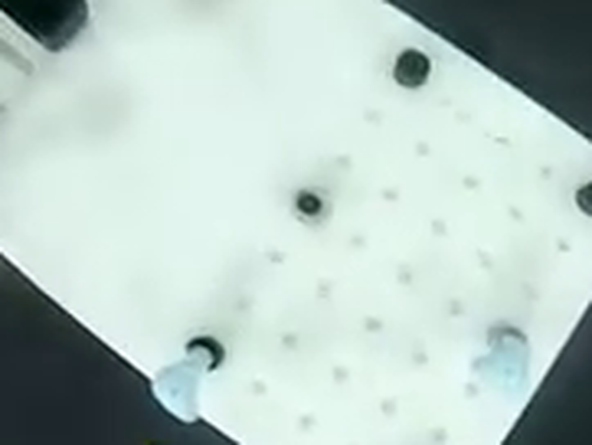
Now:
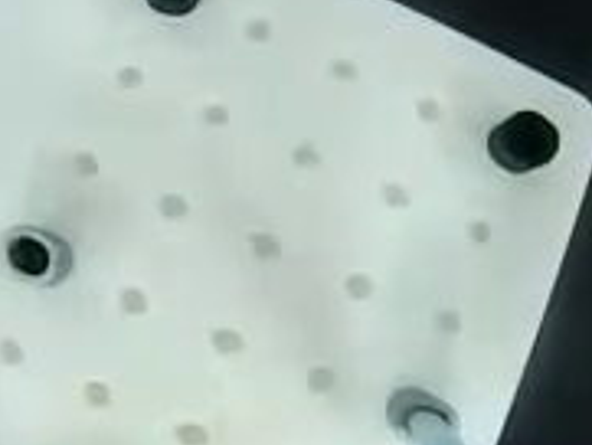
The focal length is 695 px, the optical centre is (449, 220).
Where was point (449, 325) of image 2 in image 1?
[533, 294]
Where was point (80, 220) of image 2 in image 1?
[335, 191]
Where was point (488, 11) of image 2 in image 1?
[591, 117]
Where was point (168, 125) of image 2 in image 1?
[395, 150]
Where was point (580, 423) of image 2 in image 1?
out of view
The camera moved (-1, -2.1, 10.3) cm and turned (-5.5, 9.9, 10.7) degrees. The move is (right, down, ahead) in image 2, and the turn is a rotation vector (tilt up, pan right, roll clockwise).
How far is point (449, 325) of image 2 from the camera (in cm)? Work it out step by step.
Same point in image 1: (533, 294)
Lens distortion: small
Without the rotation = (533, 294) rotated by (5.5, -9.9, -10.7) degrees = (419, 221)
Disparity in y = 221 − 325 = -104 px
Pixels from centre = 221 − 220 = 1 px
Depth = (focal length × move down − pixels from centre × move ahead) ÷ disparity = (695 × (-2.1) − 1 × 10.3) ÷ (-104) = (-1459.5 − 10.3) ÷ (-104) = -1469.8 ÷ (-104) = 14.1 cm
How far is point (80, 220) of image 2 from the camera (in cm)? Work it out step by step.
Same point in image 1: (335, 191)
Lens distortion: too large to triangulate
Depth ≈ 12.1 cm
